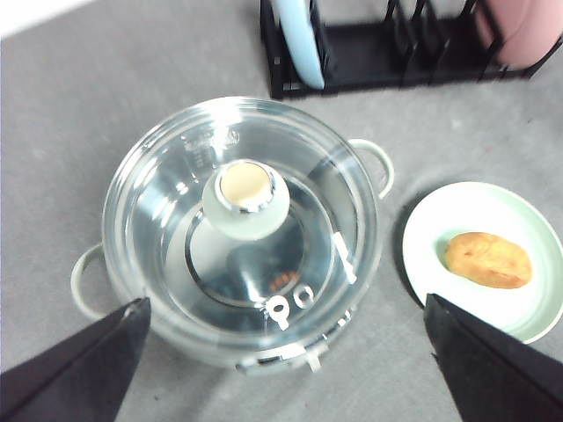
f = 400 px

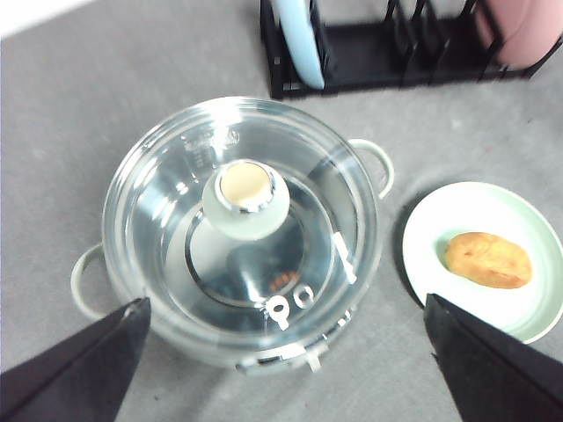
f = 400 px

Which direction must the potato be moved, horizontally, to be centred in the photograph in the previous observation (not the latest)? left
